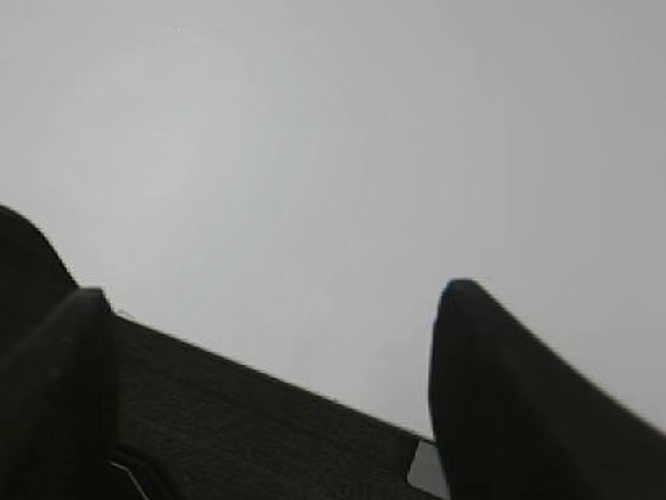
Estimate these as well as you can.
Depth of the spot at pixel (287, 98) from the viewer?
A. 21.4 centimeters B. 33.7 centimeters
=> B
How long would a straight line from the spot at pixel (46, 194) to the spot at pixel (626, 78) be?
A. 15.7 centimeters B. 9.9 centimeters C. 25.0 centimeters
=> C
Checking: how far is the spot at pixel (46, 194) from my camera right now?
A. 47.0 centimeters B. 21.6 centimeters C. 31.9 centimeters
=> C
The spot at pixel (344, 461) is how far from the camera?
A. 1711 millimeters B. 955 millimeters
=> B
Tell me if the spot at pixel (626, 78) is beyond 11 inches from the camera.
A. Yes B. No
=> A
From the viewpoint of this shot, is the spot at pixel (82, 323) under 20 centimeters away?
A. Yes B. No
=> A
